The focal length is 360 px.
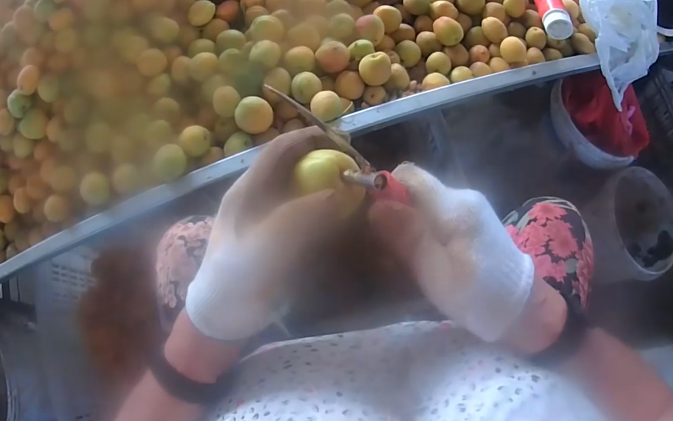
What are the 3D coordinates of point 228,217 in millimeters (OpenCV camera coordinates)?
(-66, 4, 213)

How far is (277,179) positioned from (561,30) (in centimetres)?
58.3

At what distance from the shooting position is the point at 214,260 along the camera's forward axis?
0.672 feet

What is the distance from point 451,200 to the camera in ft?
0.657

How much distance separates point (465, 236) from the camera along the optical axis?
19.3cm

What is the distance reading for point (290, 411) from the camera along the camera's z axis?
0.202 metres

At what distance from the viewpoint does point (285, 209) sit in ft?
0.663

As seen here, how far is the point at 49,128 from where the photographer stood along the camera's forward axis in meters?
0.461

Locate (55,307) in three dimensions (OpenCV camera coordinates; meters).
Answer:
(-0.670, 0.228, 0.652)

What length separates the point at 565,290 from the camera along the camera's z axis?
0.356 metres

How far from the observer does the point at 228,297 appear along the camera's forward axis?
0.208 meters

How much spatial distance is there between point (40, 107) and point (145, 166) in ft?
0.822

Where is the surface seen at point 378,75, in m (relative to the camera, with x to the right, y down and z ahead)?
(0.058, -0.185, 0.475)

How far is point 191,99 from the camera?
1.652 feet
